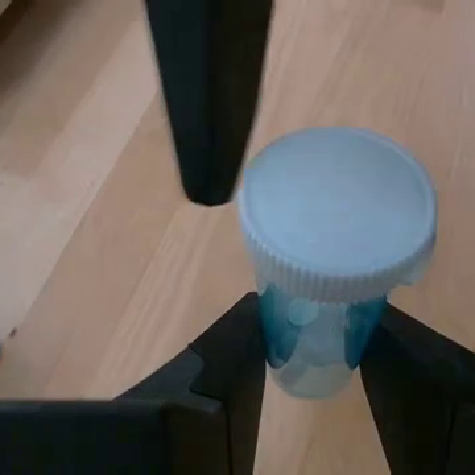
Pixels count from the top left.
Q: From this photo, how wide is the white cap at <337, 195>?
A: I'd put it at 2.5 cm.
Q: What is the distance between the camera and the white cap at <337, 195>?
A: Approximately 5.5 cm.
